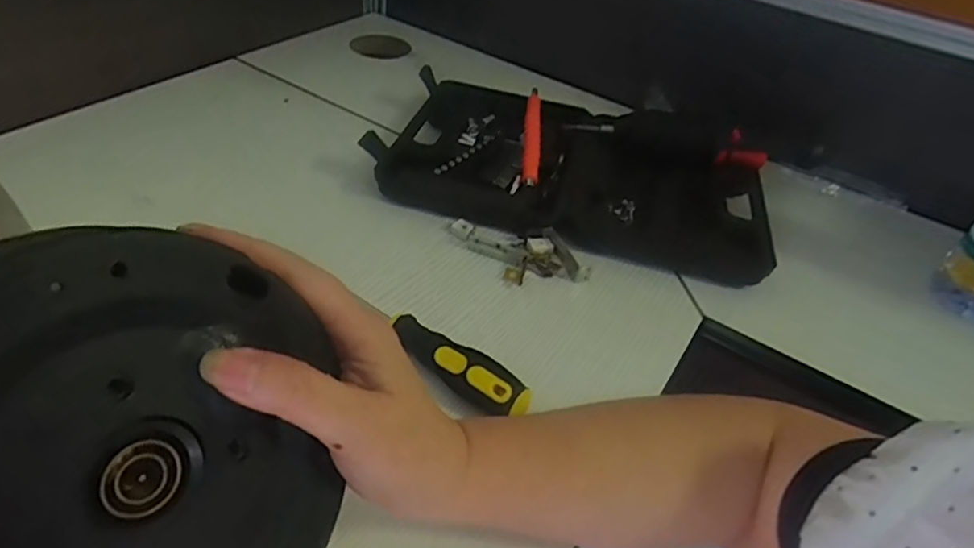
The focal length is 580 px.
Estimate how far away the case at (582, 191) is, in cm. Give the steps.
Opposite edges: (357, 142), (771, 239)
Real size ~ 39.6 cm
Size in the image = sqrt((771 - 357)**2 + (239 - 142)**2) = 425 px
Depth = focal length * real size / size in the image = 580 * 39.6 / 425 = 54.0 cm
